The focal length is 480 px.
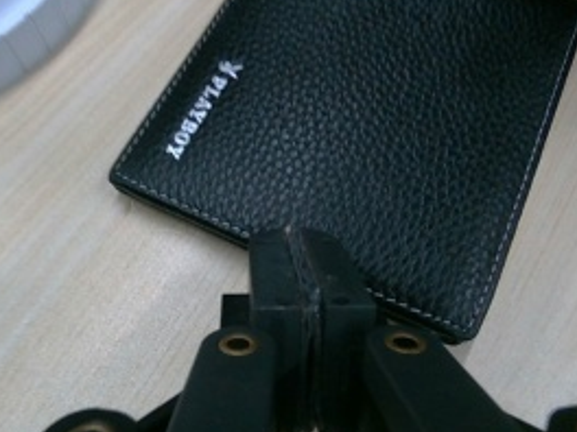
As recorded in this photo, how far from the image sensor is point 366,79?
135 mm

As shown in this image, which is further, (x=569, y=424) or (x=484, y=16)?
(x=484, y=16)

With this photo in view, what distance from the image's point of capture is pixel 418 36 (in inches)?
5.60

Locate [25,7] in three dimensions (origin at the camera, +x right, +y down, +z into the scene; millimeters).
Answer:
(-78, -62, 136)

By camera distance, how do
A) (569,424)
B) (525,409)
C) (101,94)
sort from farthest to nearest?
(101,94)
(525,409)
(569,424)

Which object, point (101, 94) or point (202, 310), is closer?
point (202, 310)

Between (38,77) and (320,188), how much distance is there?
9.5cm

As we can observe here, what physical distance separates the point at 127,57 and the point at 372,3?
0.254ft

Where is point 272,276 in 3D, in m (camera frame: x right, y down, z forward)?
(-0.003, 0.011, 0.084)

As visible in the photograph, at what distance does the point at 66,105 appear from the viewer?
140 mm

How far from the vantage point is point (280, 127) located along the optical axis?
12.8 centimetres

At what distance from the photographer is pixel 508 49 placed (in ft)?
0.473

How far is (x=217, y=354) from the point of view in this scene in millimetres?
66

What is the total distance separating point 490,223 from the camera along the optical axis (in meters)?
0.122

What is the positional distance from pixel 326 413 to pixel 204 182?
0.067 m

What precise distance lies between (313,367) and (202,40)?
101 millimetres

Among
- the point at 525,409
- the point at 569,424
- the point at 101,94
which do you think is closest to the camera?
the point at 569,424

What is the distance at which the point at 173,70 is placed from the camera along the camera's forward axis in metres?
0.149

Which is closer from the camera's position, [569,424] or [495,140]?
[569,424]

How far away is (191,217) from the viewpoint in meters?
0.120

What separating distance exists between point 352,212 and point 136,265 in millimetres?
58

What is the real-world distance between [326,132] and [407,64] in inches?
1.27

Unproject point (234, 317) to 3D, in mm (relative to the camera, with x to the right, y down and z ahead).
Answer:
(-10, 18, 85)
